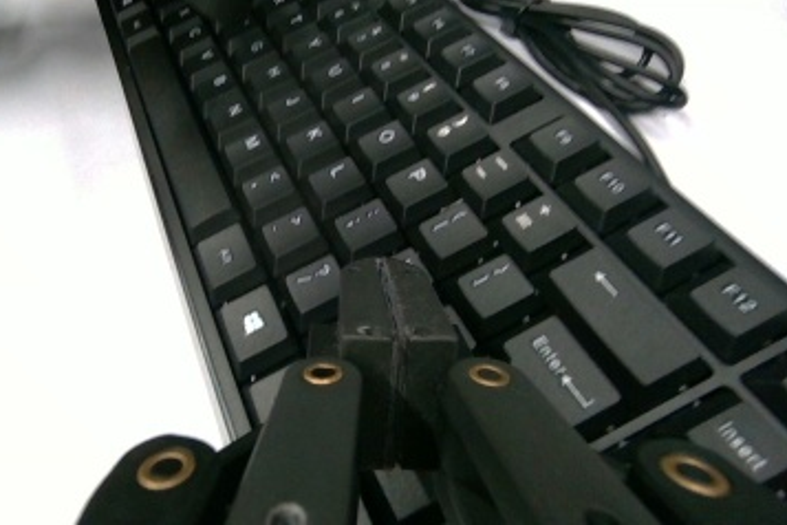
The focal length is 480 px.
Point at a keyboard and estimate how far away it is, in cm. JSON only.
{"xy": [356, 133], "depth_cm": 15.4}
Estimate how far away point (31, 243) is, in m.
0.18
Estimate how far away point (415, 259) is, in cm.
12.7
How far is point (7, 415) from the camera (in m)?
0.15
